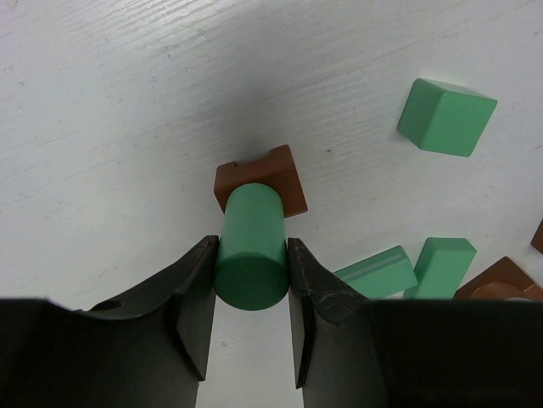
Q: Does the end effector need a leftward or rightward shift to align with the green bar near (445, 258)?
Options: left | right
A: right
Q: Does the end effector need a leftward or rightward shift to align with the green cube near (445, 116)?
Options: left | right
A: right
Q: How far the fingers are from the small brown block near (274, 170)?
Options: 3.2 inches | 1.7 inches
A: 1.7 inches
Q: From the fingertips, how far forward (along the gripper axis) is the green bar near (445, 258)?
Options: 1.4 inches | 2.7 inches
A: 1.4 inches
Q: Compute the distance along the gripper's forward axis from the finger tips to the green cube near (445, 116).
Options: 2.1 inches | 1.0 inches
A: 2.1 inches
Q: Check the distance from my fingertips to the green cylinder near (251, 271).
Options: 2.1 inches | 1.0 inches | 0.5 inches | 0.3 inches
A: 1.0 inches
